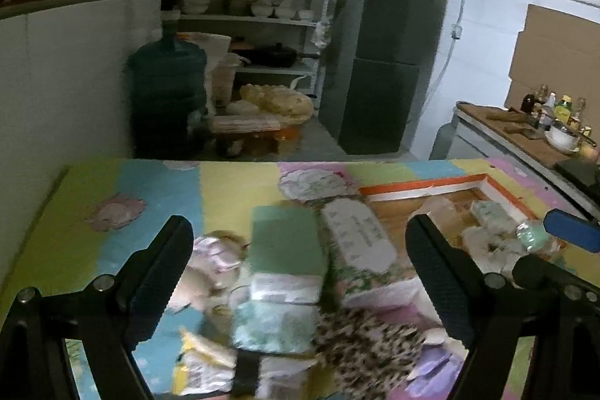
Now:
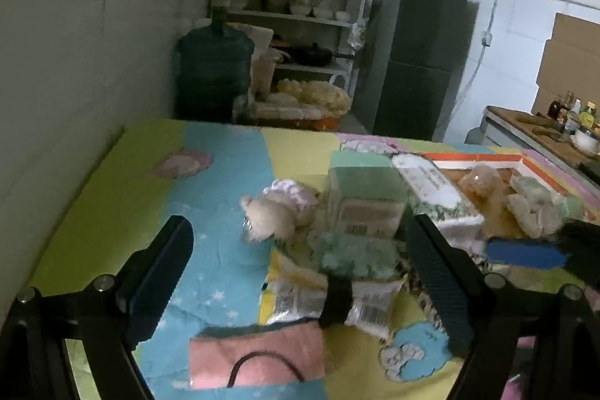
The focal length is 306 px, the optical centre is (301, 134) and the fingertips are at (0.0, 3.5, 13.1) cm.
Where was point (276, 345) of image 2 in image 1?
out of view
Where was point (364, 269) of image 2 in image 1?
[277, 344]
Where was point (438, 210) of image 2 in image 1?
[364, 276]
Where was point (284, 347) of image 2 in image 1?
out of view
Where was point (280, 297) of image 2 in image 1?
[191, 372]
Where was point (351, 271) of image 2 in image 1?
[264, 346]
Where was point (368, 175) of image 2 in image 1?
[289, 238]
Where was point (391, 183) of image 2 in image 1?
[313, 246]
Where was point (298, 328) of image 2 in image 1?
out of view
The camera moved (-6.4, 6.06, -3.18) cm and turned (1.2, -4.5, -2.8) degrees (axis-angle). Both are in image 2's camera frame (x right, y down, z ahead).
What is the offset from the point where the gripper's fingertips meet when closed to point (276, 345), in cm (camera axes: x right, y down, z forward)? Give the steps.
Same point in image 1: out of view, so can't triangulate
Depth ≈ 16.9 cm
Right of the camera ≈ -1.7 cm
Down from the camera ≈ 14.2 cm
From the fingertips = (right, down, depth) - fingertips = (-1.7, 14.2, 16.9) - (0.0, 3.5, 13.1) = (-1.7, 10.7, 3.8) cm
Between the fingers? no
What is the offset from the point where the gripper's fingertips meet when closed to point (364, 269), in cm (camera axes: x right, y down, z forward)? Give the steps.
Same point in image 1: (277, 344)
Lens distortion: too large to triangulate
Depth ≈ 23.4 cm
Right of the camera ≈ 5.2 cm
Down from the camera ≈ 11.3 cm
From the fingertips = (right, down, depth) - fingertips = (5.2, 11.3, 23.4) - (0.0, 3.5, 13.1) = (5.2, 7.8, 10.3) cm
Between the fingers? no
